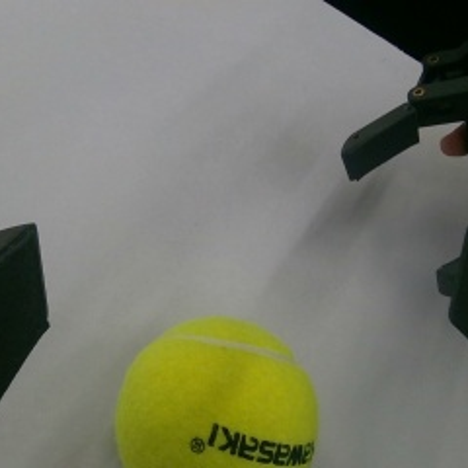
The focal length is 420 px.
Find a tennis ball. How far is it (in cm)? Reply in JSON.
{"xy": [219, 402], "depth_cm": 11.5}
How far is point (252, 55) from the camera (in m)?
0.305
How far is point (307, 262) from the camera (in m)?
0.231
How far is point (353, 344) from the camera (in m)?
0.213
